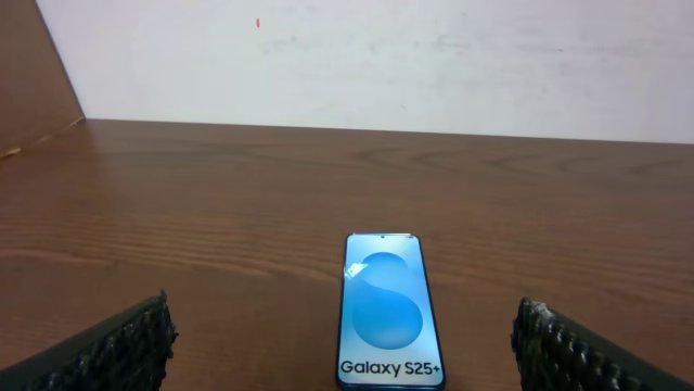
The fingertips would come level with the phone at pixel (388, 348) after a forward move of 0.109 metres.
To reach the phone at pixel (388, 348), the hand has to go right.
